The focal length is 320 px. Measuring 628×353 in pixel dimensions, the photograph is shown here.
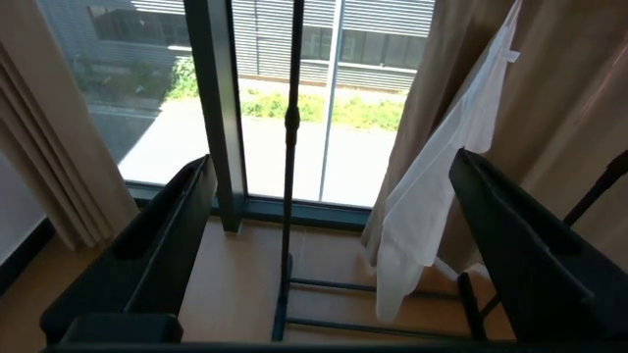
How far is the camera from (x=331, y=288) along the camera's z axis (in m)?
1.33

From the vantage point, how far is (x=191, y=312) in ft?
3.91

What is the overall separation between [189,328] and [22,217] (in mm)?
698

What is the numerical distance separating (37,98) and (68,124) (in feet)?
0.28

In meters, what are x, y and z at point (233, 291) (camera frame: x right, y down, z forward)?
(-0.298, 0.460, 1.272)

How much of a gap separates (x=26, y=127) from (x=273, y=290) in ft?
3.12

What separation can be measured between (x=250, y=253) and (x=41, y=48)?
1008 mm

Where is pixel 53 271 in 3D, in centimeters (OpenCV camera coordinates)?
(-93.5, 35.1, 117.1)

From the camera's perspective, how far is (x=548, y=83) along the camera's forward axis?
0.80 m

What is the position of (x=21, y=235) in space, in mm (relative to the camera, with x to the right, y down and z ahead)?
(-1004, 210, 1117)

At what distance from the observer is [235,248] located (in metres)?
1.44

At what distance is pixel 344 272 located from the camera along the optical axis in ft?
4.58

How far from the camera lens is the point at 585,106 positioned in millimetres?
832

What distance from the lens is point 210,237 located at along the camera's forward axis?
1.47 meters

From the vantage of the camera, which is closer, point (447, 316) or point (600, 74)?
point (600, 74)

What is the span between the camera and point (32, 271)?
1.16 meters

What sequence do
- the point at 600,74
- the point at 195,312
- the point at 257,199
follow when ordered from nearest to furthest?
the point at 600,74
the point at 195,312
the point at 257,199

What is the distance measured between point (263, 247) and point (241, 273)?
0.16 m

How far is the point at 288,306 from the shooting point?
1256 millimetres

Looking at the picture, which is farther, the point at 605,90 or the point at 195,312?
the point at 195,312

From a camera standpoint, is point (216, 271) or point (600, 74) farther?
point (216, 271)

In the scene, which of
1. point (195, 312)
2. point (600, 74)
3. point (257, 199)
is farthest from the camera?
point (257, 199)

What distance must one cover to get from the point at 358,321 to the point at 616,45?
112.7cm
